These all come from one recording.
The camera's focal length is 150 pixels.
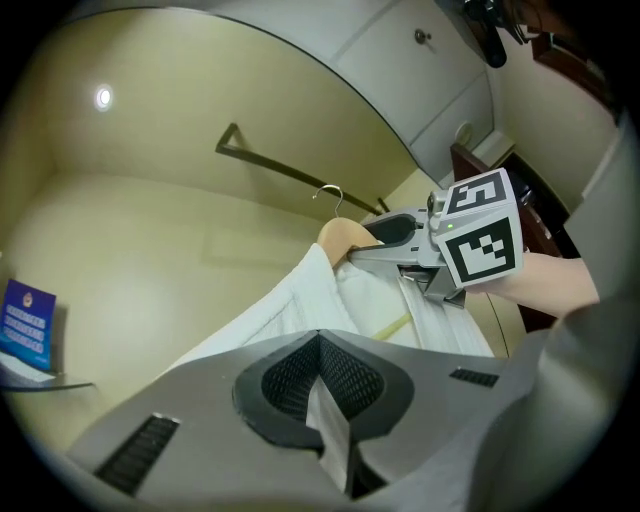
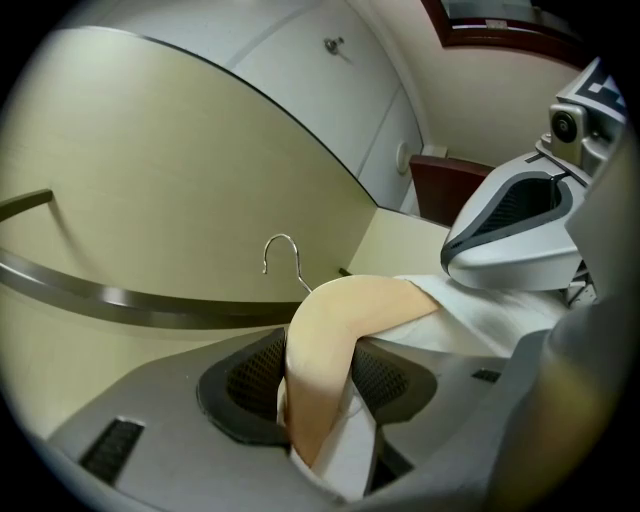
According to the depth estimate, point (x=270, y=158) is 25.4 centimeters from the camera.
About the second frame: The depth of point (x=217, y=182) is 21.6 centimeters.
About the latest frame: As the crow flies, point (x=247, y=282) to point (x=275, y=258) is 8.7 centimeters.
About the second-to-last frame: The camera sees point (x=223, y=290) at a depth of 36.5 centimeters.
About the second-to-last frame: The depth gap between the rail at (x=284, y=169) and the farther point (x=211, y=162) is 8.0 centimeters.
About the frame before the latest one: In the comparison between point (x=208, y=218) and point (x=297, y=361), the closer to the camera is point (x=297, y=361).
